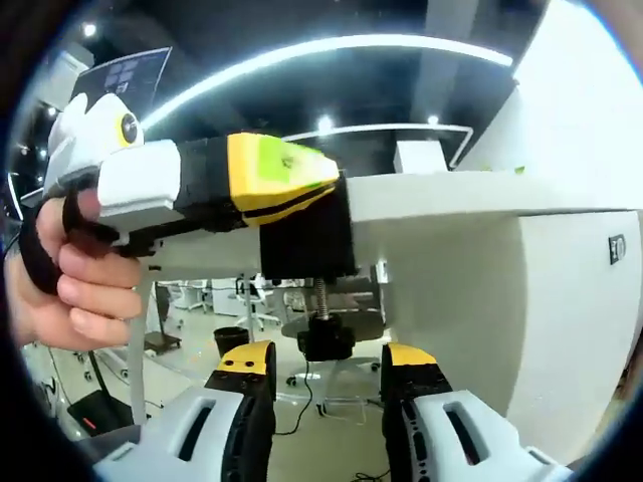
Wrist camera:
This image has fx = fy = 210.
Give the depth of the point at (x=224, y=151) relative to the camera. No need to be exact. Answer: roughly 62 millimetres
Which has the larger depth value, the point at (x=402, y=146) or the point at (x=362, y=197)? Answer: the point at (x=402, y=146)
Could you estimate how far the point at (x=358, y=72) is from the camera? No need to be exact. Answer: roughly 2000 millimetres
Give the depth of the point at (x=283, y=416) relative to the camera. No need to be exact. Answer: roughly 735 millimetres
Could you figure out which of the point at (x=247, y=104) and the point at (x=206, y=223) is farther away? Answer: the point at (x=247, y=104)
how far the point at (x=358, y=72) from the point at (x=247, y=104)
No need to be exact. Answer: roughly 1551 millimetres
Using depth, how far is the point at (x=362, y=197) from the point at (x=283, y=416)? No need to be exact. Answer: roughly 1084 millimetres
